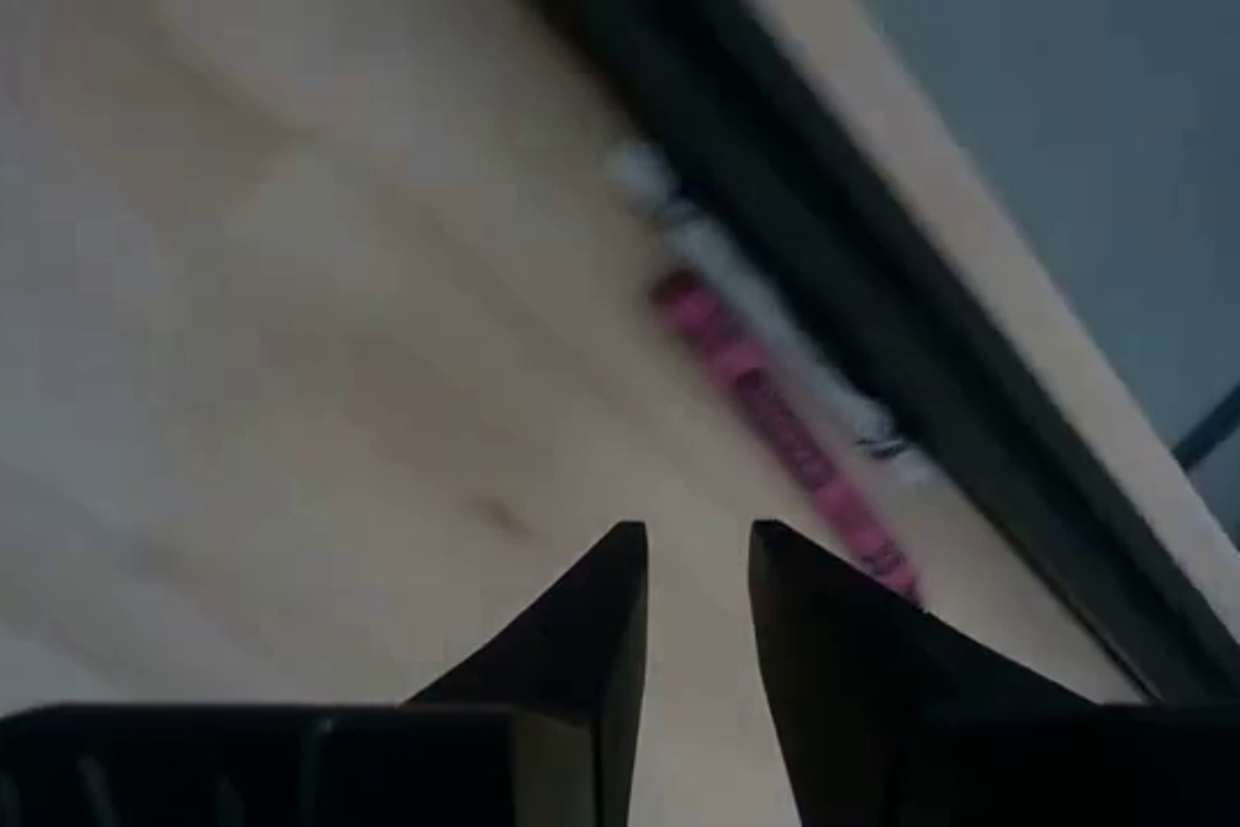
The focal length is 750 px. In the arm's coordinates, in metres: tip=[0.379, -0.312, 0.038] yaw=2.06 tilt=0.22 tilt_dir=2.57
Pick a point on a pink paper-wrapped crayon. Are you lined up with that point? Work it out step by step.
Pink paper-wrapped crayon: pixel (777, 437)
Spot straight below the gripper: (654, 469)
Error right in the picture ≈ 0.023 m
Error up in the picture ≈ 0.006 m
Picture right, in the arm's axes = (cos(yaw), sin(yaw)) = (cos(2.06), sin(2.06)) = (-0.470, 0.883)
Picture up, in the arm's axes = (-sin(yaw), cos(yaw)) = (-0.883, -0.470)
Move = error right × picture right + error up × picture up = 0.023 × (-0.470, 0.883) + 0.006 × (-0.883, -0.470) = (-0.016, 0.017) m
New position = tip + move = (0.379, -0.312) + (-0.016, 0.017) = (0.363, -0.295) m
Length of the move = √((-0.016)² + 0.017²) = 0.023 m
Lined up (within 0.02 m)? 0.023 ≥ 0.02, so no
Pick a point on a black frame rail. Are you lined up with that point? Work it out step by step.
Black frame rail: pixel (903, 253)
Spot straight below the gripper: (654, 469)
Error right in the picture ≈ 0.036 m
Error up in the picture ≈ 0.041 m
Picture right, in the arm's axes = (cos(yaw), sin(yaw)) = (cos(2.06), sin(2.06)) = (-0.470, 0.883)
Picture up, in the arm's axes = (-sin(yaw), cos(yaw)) = (-0.883, -0.470)
Move = error right × picture right + error up × picture up = 0.036 × (-0.470, 0.883) + 0.041 × (-0.883, -0.470) = (-0.053, 0.013) m
New position = tip + move = (0.379, -0.312) + (-0.053, 0.013) = (0.326, -0.299) m
Length of the move = √((-0.053)² + 0.013²) = 0.055 m
Lined up (within 0.02 m)? 0.055 ≥ 0.02, so no
